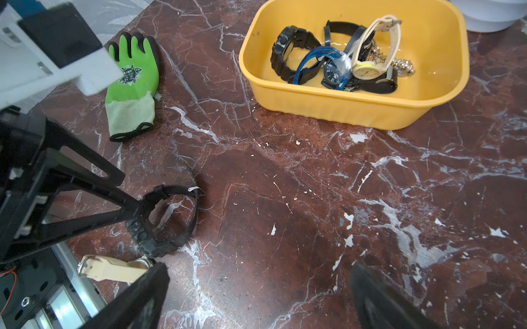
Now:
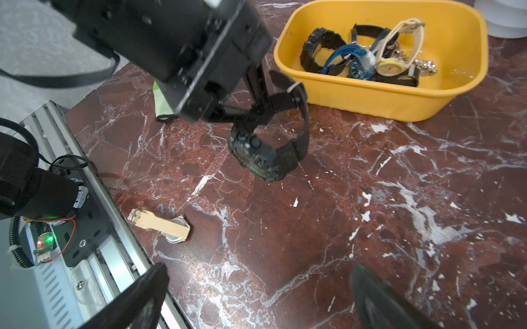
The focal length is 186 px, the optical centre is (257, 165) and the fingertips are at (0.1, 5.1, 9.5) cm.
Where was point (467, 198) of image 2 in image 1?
[451, 213]
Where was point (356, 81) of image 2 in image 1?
[332, 92]
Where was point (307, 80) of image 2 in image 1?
[278, 90]
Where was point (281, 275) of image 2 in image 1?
[260, 318]
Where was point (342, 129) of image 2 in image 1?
[320, 141]
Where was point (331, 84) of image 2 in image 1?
[305, 95]
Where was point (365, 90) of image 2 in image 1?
[342, 101]
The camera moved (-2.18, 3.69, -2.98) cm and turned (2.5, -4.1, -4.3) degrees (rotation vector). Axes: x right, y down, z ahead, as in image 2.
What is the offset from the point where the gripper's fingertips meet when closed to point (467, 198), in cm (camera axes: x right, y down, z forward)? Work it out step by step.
Same point in image 1: (451, 213)
Lens distortion: small
Without the rotation = (451, 213) rotated by (-2.5, 4.1, 4.3) degrees = (479, 243)
Shift in y = 243 - 198 = 45 px
Pixels from centre = 243 - 165 = 78 px
Depth = (focal length * move down - pixels from centre * move ahead) / shift = (186 * 3.69 - 78 * (-2.98)) / 45 = (686.34 - (-232.44)) / 45 = 918.78 / 45 = 20.4 cm
Right of the camera ≈ 23.1 cm
Down from the camera ≈ 3.4 cm
From the fingertips = (right, down, depth) - fingertips = (23.1, 3.4, 20.4) - (0.1, 5.1, 9.5) = (23.0, -1.7, 10.9) cm
Between the fingers? no
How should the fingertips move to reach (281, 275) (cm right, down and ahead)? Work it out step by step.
Same point in image 1: (260, 318)
Lens distortion: small
Without the rotation = (260, 318) rotated by (-2.5, 4.1, 4.3) degrees = (261, 333)
Shift in y = 333 - 275 = 58 px
Pixels from centre = 333 - 165 = 168 px
Depth = (focal length * move down - pixels from centre * move ahead) / shift = (186 * 3.69 - 168 * (-2.98)) / 58 = (686.34 - (-500.64)) / 58 = 1186.98 / 58 = 20.5 cm
Right of the camera ≈ 2.6 cm
Down from the camera ≈ 11.4 cm
From the fingertips = (right, down, depth) - fingertips = (2.6, 11.4, 20.5) - (0.1, 5.1, 9.5) = (2.5, 6.3, 11.0) cm
Between the fingers? no
